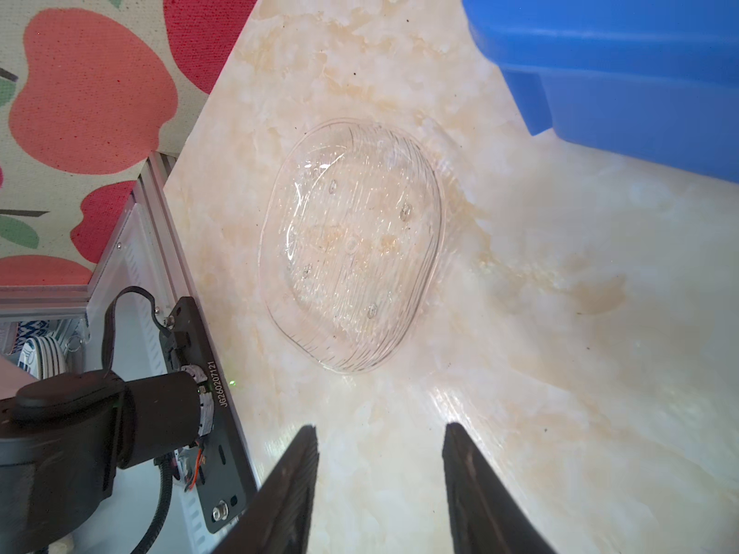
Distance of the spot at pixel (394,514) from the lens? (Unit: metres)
0.189 metres.
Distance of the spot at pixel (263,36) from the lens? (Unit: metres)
0.288 metres.
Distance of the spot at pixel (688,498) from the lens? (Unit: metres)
0.117 metres.
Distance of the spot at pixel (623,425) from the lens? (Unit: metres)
0.129 metres.
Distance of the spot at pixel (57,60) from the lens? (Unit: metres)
0.312 metres.
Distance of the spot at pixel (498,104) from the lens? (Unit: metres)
0.161 metres.
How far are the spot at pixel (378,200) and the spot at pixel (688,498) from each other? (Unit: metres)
0.192 metres.
